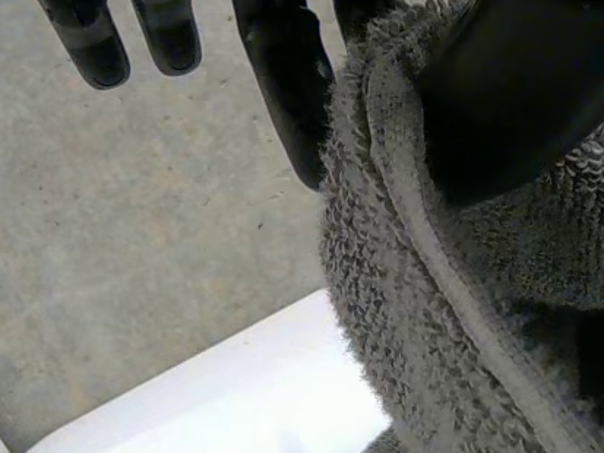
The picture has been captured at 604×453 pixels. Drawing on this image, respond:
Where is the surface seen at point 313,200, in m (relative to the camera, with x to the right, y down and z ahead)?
(0.015, -0.030, 0.672)

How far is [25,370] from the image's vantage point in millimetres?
652

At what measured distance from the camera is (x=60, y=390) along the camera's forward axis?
25.99 inches

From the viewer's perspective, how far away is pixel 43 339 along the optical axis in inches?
25.57

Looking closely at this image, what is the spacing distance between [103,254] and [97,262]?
0.41 inches

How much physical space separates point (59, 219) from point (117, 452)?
25.4cm

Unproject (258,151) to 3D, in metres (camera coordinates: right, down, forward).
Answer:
(-0.048, -0.084, 0.652)

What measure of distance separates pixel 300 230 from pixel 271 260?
49mm

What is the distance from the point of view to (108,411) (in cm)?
64.0

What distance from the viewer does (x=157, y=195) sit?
0.644 m

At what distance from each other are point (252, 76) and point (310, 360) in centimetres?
31.6

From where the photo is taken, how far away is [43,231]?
2.076ft

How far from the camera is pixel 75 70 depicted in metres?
0.614

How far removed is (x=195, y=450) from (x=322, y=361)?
5.07 inches

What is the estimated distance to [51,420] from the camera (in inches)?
26.08

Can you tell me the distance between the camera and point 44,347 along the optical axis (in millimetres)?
651

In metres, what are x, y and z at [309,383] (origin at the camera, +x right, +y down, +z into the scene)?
(0.007, 0.133, 0.485)

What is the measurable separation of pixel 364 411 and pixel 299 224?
0.973 ft
